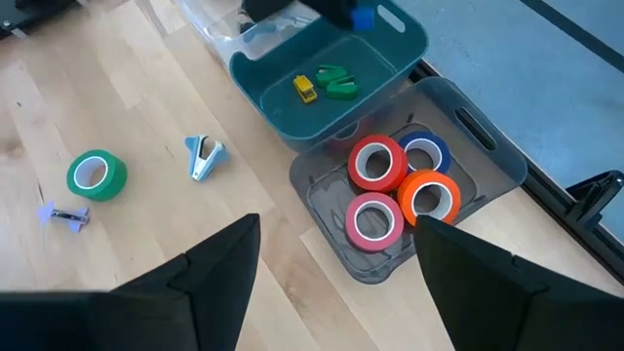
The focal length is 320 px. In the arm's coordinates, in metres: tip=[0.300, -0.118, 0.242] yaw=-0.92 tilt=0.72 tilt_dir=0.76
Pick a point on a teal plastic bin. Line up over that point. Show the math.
Teal plastic bin: pixel (395, 48)
Where the gripper would land: (343, 271)
Gap right in the picture ≈ 0.076 m
Gap up in the picture ≈ 0.269 m
Picture right, in the arm's axes = (cos(yaw), sin(yaw)) = (cos(-0.92), sin(-0.92)) = (0.606, -0.796)
Picture up, in the arm's axes = (-sin(yaw), cos(yaw)) = (0.796, 0.606)
Move = gap right × picture right + gap up × picture up = 0.076 × (0.606, -0.796) + 0.269 × (0.796, 0.606) = (0.260, 0.103) m
New position = tip + move = (0.300, -0.118) + (0.260, 0.103) = (0.560, -0.015) m
Distance to move = √(0.260² + 0.103²) = 0.280 m
Lined up already (within 0.02 m)? 0.280 ≥ 0.02, so no
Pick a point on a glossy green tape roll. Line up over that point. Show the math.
Glossy green tape roll: pixel (97, 175)
Where the gripper would land: (343, 271)
Gap right in the picture ≈ -0.305 m
Gap up in the picture ≈ 0.114 m
Picture right, in the arm's axes = (cos(yaw), sin(yaw)) = (cos(-0.92), sin(-0.92)) = (0.606, -0.796)
Picture up, in the arm's axes = (-sin(yaw), cos(yaw)) = (0.796, 0.606)
Move = gap right × picture right + gap up × picture up = -0.305 × (0.606, -0.796) + 0.114 × (0.796, 0.606) = (-0.094, 0.312) m
New position = tip + move = (0.300, -0.118) + (-0.094, 0.312) = (0.206, 0.194) m
Distance to move = √((-0.094)² + 0.312²) = 0.326 m
Lined up already (within 0.02 m)? 0.326 ≥ 0.02, so no
